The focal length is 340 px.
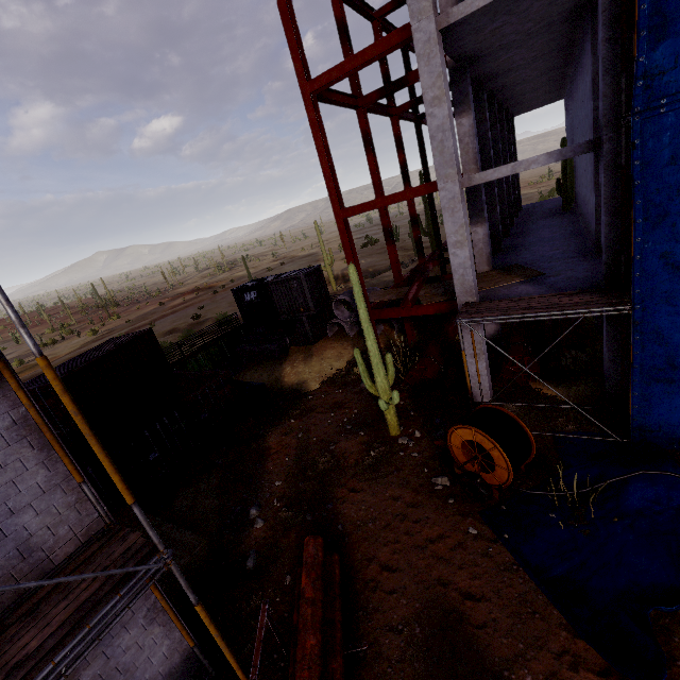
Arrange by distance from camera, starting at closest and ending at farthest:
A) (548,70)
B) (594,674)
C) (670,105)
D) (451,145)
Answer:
(594,674) < (670,105) < (451,145) < (548,70)

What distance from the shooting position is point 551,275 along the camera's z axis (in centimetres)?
1209

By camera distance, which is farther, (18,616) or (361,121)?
(361,121)

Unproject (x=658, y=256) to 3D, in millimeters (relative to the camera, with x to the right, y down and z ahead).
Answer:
(6833, -1791, 7301)

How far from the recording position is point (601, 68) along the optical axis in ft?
25.4

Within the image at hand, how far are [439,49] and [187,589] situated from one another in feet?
42.3

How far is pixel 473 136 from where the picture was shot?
12711 millimetres

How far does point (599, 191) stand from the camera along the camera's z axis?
11.9 metres

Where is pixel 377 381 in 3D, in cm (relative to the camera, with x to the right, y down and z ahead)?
(129, 143, 1162)

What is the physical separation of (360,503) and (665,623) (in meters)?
6.41

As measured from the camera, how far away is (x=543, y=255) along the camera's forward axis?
14789 millimetres

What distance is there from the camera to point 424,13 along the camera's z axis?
878cm

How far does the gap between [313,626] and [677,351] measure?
9831mm

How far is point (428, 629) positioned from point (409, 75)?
16957mm

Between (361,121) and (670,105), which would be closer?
(670,105)

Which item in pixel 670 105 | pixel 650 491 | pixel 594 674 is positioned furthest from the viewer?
pixel 650 491

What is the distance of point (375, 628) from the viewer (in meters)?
6.93

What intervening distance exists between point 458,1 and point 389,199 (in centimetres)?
708

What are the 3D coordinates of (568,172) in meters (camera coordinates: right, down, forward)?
(14.69, -10.74, 21.81)

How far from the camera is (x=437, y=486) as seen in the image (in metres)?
9.72

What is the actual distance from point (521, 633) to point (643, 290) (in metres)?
7.53

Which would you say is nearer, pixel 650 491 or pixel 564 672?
pixel 564 672

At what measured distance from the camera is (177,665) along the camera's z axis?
250 inches
